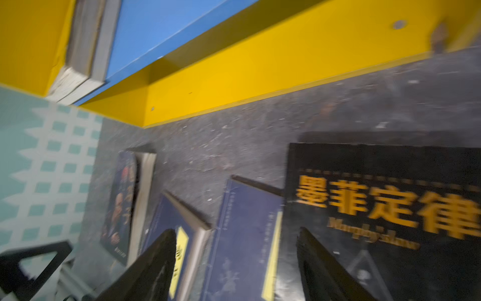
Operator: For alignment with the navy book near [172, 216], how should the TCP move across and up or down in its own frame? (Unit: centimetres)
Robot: left 10.4; down 14.0
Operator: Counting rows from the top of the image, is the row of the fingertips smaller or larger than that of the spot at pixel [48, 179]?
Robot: larger
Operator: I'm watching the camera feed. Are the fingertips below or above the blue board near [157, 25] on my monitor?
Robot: below
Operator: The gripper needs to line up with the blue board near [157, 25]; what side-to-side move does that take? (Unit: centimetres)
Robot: left 7.6
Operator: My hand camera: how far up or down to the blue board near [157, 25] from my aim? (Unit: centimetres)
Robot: up 11.1
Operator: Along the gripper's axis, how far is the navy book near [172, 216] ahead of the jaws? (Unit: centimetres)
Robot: 13.9
